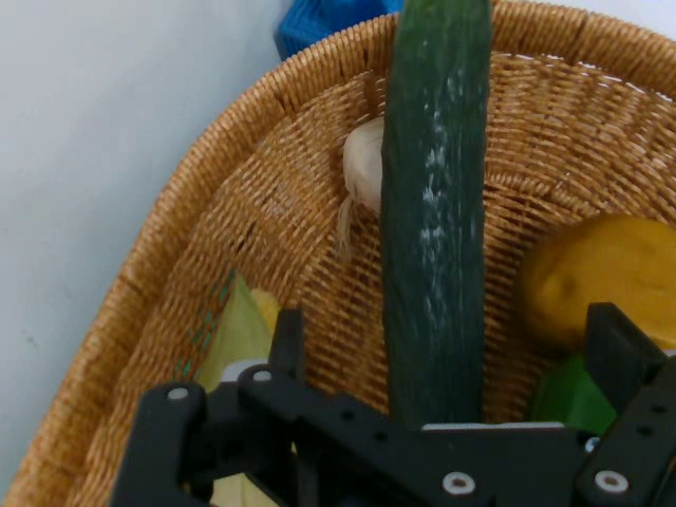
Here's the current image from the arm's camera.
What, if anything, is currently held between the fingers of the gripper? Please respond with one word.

Nothing

Which is farther out, the surface at (149, 372) or the cucumber at pixel (435, 211)?

the surface at (149, 372)

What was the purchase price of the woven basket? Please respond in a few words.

The photo cannot tell.

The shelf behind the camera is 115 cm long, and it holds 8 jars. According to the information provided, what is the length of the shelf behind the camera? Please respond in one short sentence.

The shelf is 115 cm long.

So how far away from us is the surface at (607, 452) in this picture (centimeters)?

10.1 centimetres

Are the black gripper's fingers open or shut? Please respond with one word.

Open

